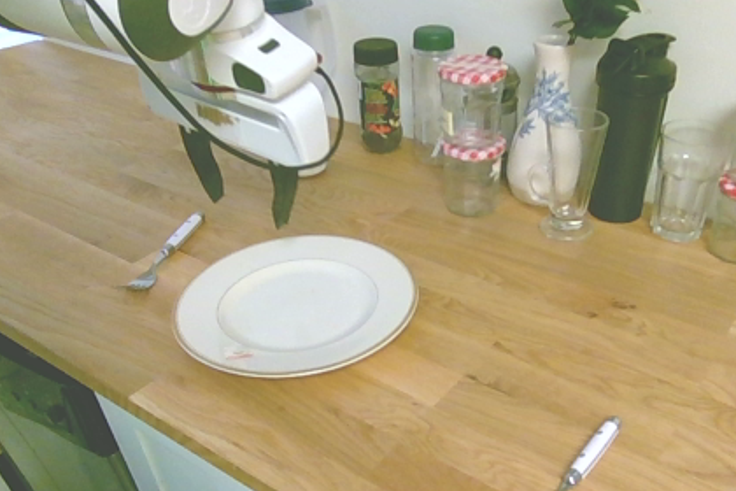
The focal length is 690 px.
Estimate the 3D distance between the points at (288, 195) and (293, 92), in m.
0.131
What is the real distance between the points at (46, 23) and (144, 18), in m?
0.085
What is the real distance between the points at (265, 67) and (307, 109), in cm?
5.1
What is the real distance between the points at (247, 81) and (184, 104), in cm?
11.6
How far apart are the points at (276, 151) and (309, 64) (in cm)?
8.8
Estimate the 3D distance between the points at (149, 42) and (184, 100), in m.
0.190
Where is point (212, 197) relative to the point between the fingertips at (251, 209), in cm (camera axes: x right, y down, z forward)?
-4.2, -1.3, -0.1
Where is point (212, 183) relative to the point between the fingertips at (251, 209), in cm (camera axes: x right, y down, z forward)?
-3.8, -2.6, -1.3
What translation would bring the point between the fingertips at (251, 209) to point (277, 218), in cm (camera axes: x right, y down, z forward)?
3.6, 1.5, -3.0
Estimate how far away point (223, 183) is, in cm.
76.1
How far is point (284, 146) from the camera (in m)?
0.638
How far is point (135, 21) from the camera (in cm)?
46.3
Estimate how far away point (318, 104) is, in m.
0.624
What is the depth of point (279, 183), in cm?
68.8
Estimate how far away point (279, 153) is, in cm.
64.8
